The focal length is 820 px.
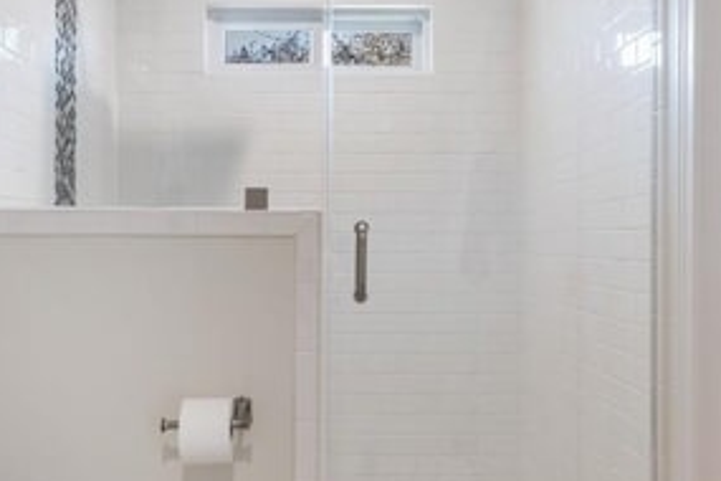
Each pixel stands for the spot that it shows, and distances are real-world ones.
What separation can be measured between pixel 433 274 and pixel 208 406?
1081 mm

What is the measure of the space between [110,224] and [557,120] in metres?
1.38

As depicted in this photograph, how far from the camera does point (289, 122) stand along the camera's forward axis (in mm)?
2331

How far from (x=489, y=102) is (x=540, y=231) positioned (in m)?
0.45

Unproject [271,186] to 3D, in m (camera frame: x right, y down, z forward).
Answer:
(-0.23, -0.14, 2.14)

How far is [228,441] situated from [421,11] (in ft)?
5.10

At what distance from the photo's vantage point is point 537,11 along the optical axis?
261 cm

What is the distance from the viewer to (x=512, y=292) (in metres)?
2.61

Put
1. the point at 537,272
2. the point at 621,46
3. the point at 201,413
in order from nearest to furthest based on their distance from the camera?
the point at 201,413
the point at 621,46
the point at 537,272

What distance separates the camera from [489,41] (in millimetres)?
2647

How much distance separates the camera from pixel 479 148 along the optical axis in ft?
8.61

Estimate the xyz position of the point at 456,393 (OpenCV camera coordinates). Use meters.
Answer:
(0.31, 0.50, 2.66)

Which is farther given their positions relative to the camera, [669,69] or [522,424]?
[522,424]

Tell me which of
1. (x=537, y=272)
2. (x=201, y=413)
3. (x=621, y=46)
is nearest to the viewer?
(x=201, y=413)

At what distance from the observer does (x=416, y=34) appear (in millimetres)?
2610

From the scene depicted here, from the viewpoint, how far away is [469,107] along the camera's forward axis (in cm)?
264

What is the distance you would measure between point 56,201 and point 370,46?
1.08 metres

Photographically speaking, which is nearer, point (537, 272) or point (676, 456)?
point (676, 456)

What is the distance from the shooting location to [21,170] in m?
2.00

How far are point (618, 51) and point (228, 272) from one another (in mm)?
1109

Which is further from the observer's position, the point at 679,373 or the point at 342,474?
the point at 342,474

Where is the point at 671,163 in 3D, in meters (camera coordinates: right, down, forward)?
(0.65, -0.16, 1.74)

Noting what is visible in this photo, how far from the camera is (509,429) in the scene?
2.64 meters
